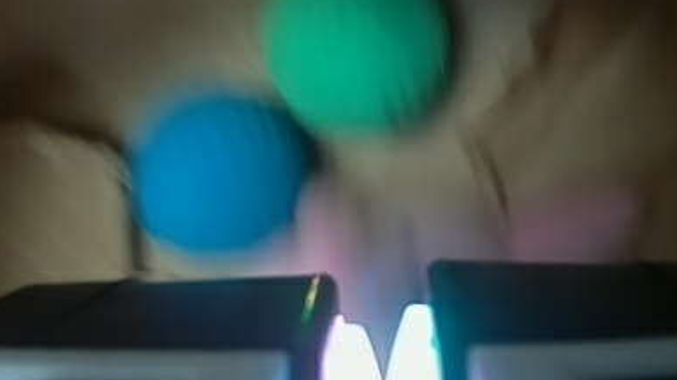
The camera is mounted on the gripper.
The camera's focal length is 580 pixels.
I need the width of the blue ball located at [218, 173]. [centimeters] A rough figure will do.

4 cm

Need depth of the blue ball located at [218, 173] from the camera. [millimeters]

121 mm

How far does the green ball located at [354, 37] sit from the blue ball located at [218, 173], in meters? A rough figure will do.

0.04 m

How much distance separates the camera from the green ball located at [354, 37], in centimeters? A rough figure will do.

11 cm

